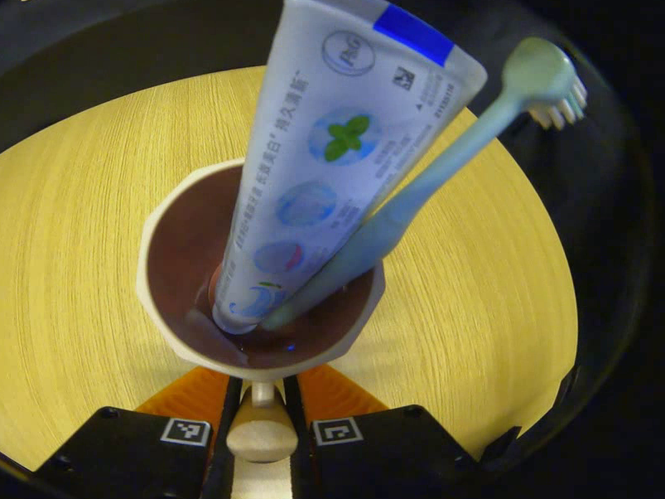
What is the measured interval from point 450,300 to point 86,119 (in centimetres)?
60.7

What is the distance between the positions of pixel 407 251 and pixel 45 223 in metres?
0.467

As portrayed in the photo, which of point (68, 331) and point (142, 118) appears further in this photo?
point (142, 118)

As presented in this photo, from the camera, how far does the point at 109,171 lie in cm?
22.5

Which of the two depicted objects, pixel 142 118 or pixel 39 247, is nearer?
pixel 39 247

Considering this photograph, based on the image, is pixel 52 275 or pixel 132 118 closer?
pixel 52 275

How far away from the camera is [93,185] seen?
0.216 m

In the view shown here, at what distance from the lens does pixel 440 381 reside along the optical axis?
205mm

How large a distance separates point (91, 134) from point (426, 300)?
51.7cm

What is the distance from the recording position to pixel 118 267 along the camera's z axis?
0.664ft

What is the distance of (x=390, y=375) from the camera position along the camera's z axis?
0.205 m

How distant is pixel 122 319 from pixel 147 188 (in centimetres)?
16.3

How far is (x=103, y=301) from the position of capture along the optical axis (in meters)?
0.185

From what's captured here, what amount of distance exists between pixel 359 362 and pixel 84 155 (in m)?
0.443

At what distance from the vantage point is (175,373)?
168 mm

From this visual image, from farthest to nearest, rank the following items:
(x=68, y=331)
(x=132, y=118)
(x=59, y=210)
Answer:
1. (x=132, y=118)
2. (x=59, y=210)
3. (x=68, y=331)

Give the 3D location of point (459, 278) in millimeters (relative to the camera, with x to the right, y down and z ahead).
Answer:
(156, 39, 294)

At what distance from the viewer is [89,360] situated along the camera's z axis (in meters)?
0.144

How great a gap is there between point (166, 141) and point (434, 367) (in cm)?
40.2

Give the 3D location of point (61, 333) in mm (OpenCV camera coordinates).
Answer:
(-263, 104, 147)

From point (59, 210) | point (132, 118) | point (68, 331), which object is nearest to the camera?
point (68, 331)

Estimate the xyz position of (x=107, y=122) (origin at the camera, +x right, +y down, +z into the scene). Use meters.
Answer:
(-0.322, -0.226, 0.244)

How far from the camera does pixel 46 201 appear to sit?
0.191 m
